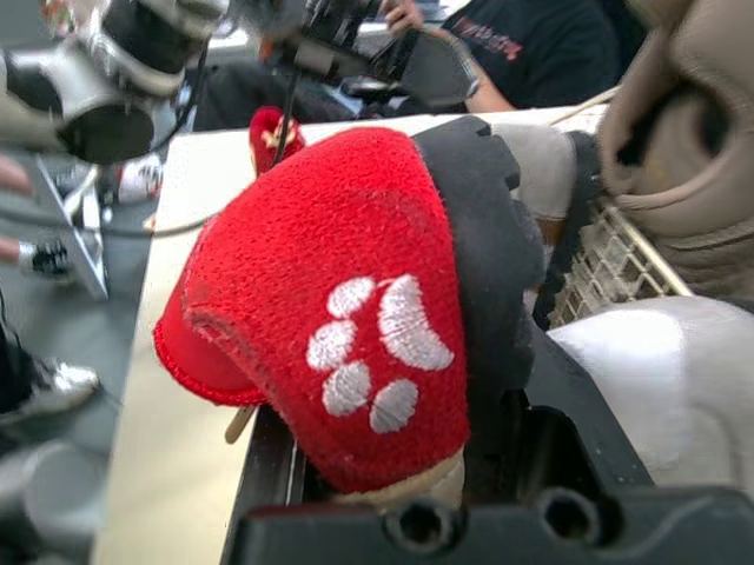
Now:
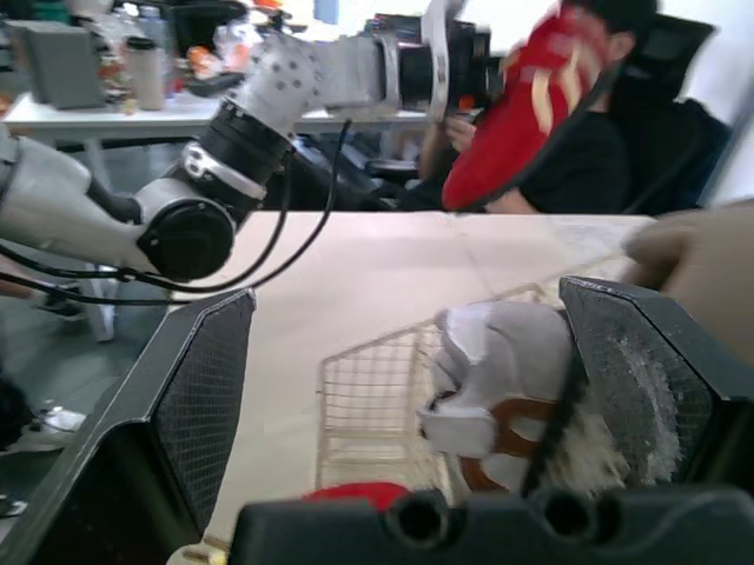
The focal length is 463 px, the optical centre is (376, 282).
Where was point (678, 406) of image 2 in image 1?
on the gripper
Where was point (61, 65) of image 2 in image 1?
out of view
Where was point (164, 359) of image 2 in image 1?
on the gripper
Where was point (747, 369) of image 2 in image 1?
on the gripper
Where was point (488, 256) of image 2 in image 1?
hidden
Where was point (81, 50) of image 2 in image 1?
out of view
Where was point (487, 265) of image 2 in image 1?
hidden
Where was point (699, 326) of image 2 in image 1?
on the gripper
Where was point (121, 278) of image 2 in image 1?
moved
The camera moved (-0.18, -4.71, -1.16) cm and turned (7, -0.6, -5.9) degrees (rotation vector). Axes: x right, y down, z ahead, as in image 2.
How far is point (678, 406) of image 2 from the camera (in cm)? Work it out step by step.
In image 1: it moves with the camera, so can't triangulate
Estimated depth ≈ 6.4 cm
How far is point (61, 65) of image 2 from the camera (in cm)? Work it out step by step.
In image 1: out of view, so can't triangulate
Estimated depth ≈ 100.9 cm
